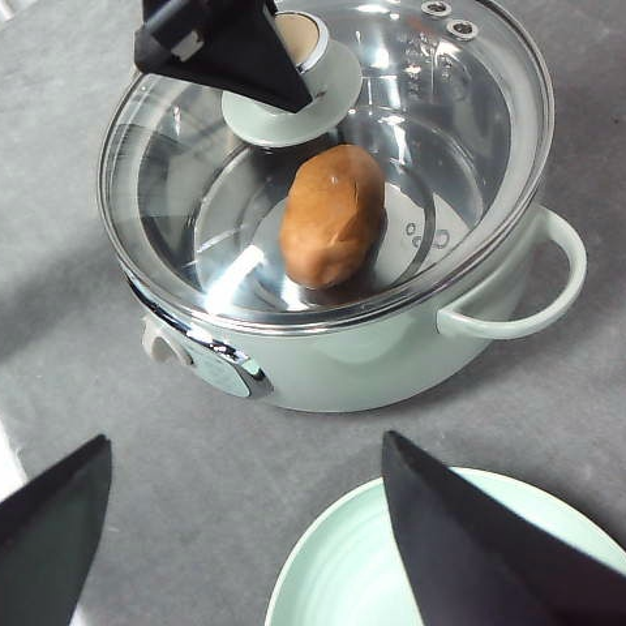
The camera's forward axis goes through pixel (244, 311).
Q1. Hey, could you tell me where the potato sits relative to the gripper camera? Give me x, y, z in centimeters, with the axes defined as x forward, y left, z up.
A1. (33.2, -5.0, 5.4)

